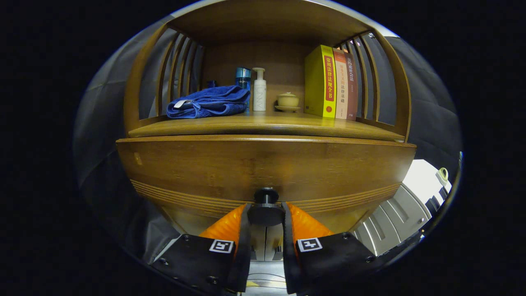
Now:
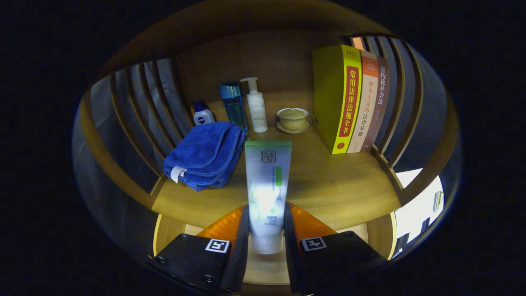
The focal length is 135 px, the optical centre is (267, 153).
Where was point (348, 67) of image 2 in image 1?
[325, 56]
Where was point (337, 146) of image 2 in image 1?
[326, 109]
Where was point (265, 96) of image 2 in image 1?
[268, 84]
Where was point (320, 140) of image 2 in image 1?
[312, 115]
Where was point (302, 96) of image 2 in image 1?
[296, 88]
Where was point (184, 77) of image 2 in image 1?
[208, 64]
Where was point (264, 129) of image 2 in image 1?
[263, 108]
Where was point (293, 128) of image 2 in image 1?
[288, 104]
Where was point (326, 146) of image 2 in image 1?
[317, 115]
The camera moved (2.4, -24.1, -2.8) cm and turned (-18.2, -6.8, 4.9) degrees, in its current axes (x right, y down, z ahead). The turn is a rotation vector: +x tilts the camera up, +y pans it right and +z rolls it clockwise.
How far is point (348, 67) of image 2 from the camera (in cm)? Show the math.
Match in image 1: (325, 56)
Lens distortion: too large to triangulate
Depth by eye ≈ 15.5 cm
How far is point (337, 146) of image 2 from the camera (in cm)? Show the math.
Match in image 1: (326, 109)
Lens distortion: too large to triangulate
Depth by eye ≈ 28.8 cm
